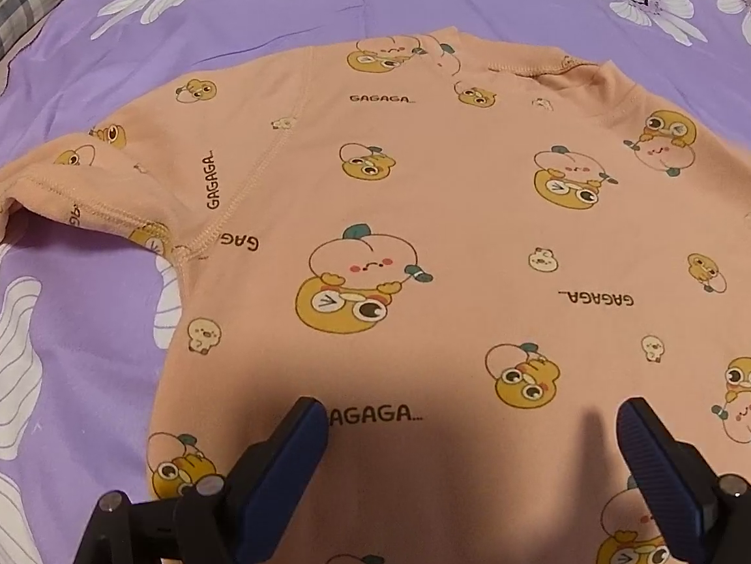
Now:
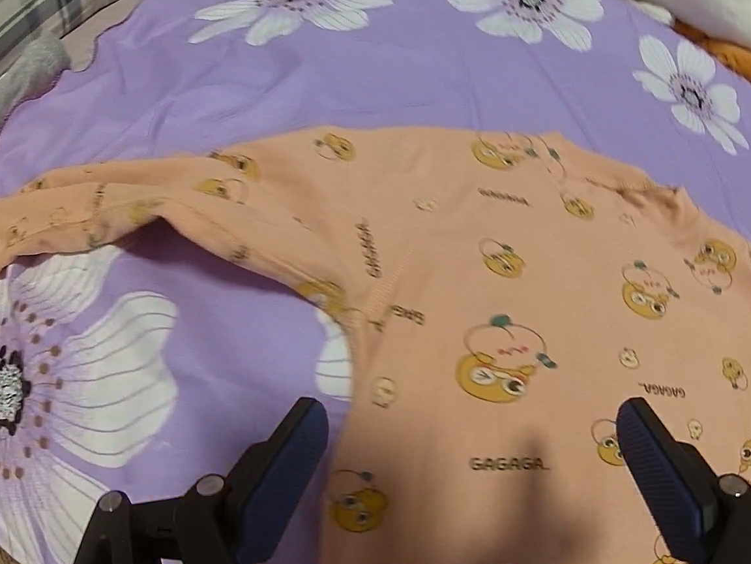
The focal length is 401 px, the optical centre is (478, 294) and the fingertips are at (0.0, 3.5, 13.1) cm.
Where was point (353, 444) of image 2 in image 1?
[170, 401]
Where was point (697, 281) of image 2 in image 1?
[643, 164]
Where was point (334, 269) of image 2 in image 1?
[163, 208]
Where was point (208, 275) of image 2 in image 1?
[74, 248]
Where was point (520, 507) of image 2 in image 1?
[385, 474]
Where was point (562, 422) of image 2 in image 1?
[441, 353]
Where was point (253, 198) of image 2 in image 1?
[100, 158]
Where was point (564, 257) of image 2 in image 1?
[451, 150]
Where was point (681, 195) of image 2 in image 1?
[609, 68]
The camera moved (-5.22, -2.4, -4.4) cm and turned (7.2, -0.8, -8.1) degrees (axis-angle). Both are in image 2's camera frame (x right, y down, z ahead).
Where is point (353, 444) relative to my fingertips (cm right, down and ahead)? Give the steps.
Match in image 1: (170, 401)
Lens distortion: too large to triangulate
Depth by eye: about 13.6 cm
Right of the camera: about -4.6 cm
Down from the camera: about 5.6 cm
Offset = (right, down, depth) - fingertips = (-4.6, 5.6, 13.6) - (0.0, 3.5, 13.1) = (-4.6, 2.1, 0.5) cm
If I closed now, would that point be between the fingertips? no
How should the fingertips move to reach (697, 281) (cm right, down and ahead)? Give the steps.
Match in image 1: (643, 164)
Lens distortion: too large to triangulate
Depth by eye: about 26.0 cm
Right of the camera: about 15.9 cm
Down from the camera: about -0.9 cm
Offset = (right, down, depth) - fingertips = (15.9, -0.9, 26.0) - (0.0, 3.5, 13.1) = (15.9, -4.4, 12.9) cm
If I closed now, would that point be between the fingertips? no
